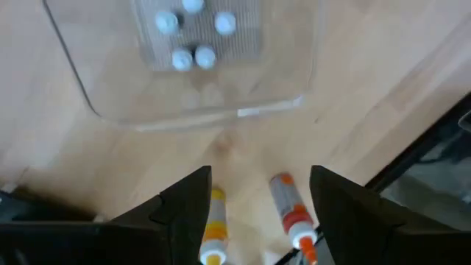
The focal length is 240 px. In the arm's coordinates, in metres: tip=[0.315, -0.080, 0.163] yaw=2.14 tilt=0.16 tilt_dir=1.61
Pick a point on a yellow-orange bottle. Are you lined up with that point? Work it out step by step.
Yellow-orange bottle: at (214, 230)
Spot straight below the gripper: (225, 88)
Gap right in the image ≈ -0.022 m
Gap up in the image ≈ -0.142 m
Image right, in the arm's axes = (cos(yaw), sin(yaw)) = (cos(2.14), sin(2.14)) = (-0.539, 0.842)
Image up, in the arm's axes = (-sin(yaw), cos(yaw)) = (-0.842, -0.539)
Move = gap right × image right + gap up × image up = -0.022 × (-0.539, 0.842) + (-0.142) × (-0.842, -0.539) = (0.131, 0.058) m
New position = tip + move = (0.315, -0.080) + (0.131, 0.058) = (0.446, -0.022) m
Length of the move = √(0.131² + 0.058²) = 0.143 m
Lined up (within 0.02 m)? 0.143 ≥ 0.02, so no
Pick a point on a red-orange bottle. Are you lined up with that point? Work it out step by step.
Red-orange bottle: at (291, 216)
Spot straight below the gripper: (225, 88)
Gap right in the image ≈ 0.065 m
Gap up in the image ≈ -0.131 m
Image right, in the arm's axes = (cos(yaw), sin(yaw)) = (cos(2.14), sin(2.14)) = (-0.539, 0.842)
Image up, in the arm's axes = (-sin(yaw), cos(yaw)) = (-0.842, -0.539)
Move = gap right × image right + gap up × image up = 0.065 × (-0.539, 0.842) + (-0.131) × (-0.842, -0.539) = (0.075, 0.125) m
New position = tip + move = (0.315, -0.080) + (0.075, 0.125) = (0.390, 0.045) m
Length of the move = √(0.075² + 0.125²) = 0.146 m
Lined up (within 0.02 m)? 0.146 ≥ 0.02, so no
